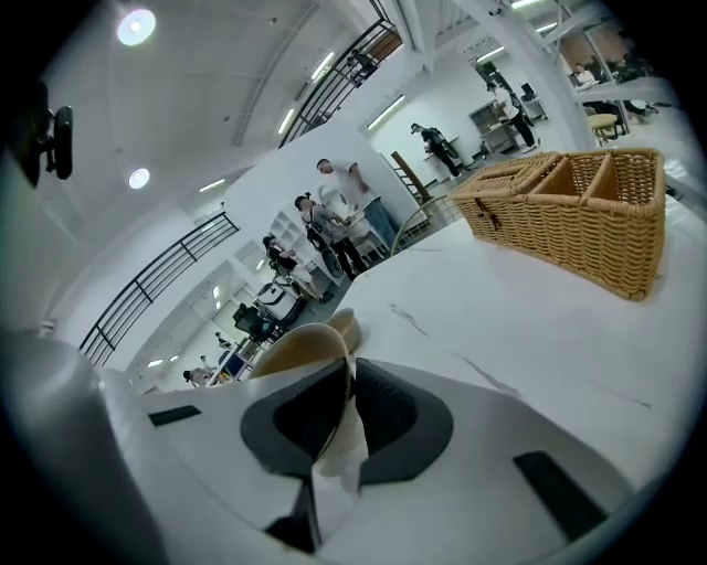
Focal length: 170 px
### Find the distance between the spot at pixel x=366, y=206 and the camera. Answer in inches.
82.3

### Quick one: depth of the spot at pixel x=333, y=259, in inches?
99.0

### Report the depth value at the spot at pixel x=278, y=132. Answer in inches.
215.0

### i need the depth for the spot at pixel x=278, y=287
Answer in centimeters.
385.3

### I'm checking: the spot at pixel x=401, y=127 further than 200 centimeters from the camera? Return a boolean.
True

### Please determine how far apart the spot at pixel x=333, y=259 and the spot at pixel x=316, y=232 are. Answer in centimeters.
49.6

